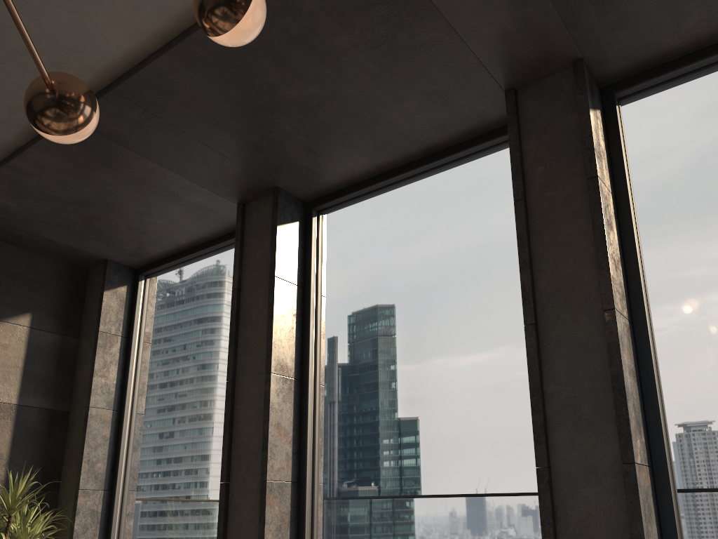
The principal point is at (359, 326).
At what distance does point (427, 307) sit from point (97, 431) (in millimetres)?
2835

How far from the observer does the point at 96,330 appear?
16.0ft

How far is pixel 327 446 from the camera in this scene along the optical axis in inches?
141

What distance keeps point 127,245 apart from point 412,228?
7.91 feet

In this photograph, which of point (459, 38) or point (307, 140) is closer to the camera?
point (459, 38)

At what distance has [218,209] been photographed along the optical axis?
420 centimetres

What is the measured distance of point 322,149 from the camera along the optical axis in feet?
11.5

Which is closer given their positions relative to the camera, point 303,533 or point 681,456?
point 681,456

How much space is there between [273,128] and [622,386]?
7.13ft

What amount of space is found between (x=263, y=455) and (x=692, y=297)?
2.27 m

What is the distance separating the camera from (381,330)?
3.53 m

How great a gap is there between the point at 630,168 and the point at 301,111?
1624 millimetres

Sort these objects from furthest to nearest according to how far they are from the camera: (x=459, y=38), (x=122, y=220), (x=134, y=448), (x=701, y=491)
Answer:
(x=134, y=448) > (x=122, y=220) > (x=459, y=38) > (x=701, y=491)

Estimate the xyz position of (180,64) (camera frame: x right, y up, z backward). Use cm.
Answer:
(-82, 121, -285)

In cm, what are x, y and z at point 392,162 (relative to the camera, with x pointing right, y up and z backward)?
(20, 96, -365)

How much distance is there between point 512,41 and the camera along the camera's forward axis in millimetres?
2720

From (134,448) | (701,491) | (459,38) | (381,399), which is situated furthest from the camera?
(134,448)

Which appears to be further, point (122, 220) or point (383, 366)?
point (122, 220)

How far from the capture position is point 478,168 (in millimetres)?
3381

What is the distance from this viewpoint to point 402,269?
3536 mm

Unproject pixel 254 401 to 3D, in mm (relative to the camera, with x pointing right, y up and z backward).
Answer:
(-615, -443, -3635)

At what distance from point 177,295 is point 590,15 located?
3.43 metres

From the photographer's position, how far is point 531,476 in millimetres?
2811
